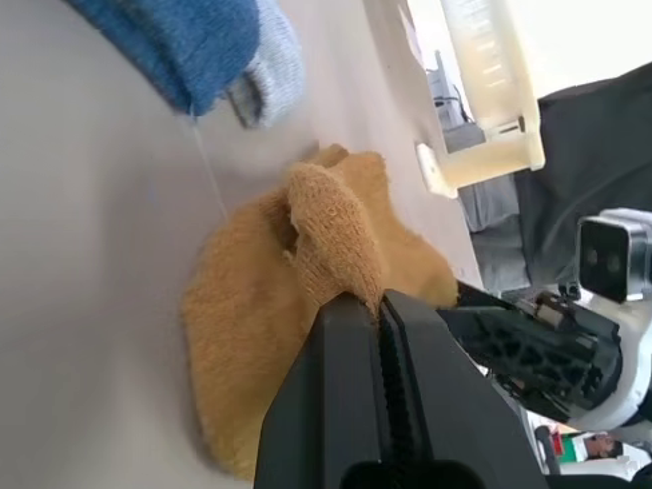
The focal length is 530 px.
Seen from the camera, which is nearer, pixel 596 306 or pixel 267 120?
pixel 267 120

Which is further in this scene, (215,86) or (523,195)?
(523,195)

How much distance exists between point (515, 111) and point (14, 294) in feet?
1.349

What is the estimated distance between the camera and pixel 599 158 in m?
0.920

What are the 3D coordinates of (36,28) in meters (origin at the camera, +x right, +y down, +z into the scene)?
(-0.055, -0.041, 0.101)

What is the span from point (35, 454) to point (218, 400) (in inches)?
1.63

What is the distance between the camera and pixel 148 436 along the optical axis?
98mm

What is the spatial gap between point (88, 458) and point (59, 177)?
0.050m

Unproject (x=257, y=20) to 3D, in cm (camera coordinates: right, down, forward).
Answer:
(-2.0, -6.4, 15.3)

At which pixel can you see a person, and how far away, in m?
(640, 122), 0.918 m

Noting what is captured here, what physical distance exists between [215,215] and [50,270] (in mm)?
56

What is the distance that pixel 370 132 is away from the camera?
31.5cm

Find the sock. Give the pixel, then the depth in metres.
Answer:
(294, 309), 0.123 metres

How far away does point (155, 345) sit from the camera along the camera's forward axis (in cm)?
10.6

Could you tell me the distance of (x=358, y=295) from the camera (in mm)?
95

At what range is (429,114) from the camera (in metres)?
0.591

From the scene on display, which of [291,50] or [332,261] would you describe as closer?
[332,261]

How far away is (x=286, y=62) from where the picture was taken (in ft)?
0.592

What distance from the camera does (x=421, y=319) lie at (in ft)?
0.263
